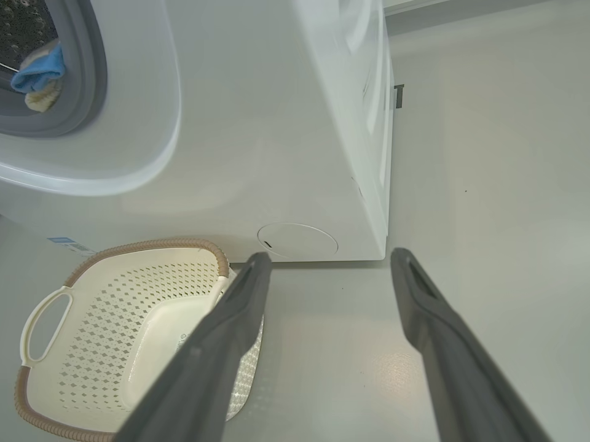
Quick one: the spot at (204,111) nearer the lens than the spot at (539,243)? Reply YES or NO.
YES.
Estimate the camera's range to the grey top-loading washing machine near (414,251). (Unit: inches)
This image doesn't seem to have a grey top-loading washing machine in it.
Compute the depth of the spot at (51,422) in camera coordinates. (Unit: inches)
Around 13.1 in.
